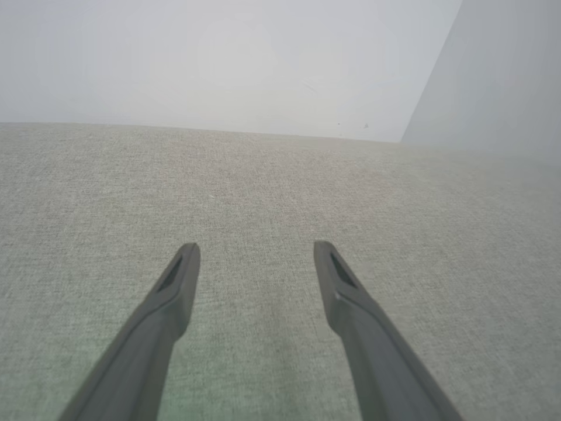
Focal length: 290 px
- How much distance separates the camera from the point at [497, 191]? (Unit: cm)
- Somewhere near 31.9 cm.
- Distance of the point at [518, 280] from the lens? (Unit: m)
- Looks like 0.210 m.
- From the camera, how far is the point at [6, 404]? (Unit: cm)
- About 10.1 cm.
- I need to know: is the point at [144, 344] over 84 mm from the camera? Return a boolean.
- false
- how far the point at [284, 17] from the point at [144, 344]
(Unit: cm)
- It comes to 53.4 cm.
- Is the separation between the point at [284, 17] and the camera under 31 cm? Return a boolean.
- false
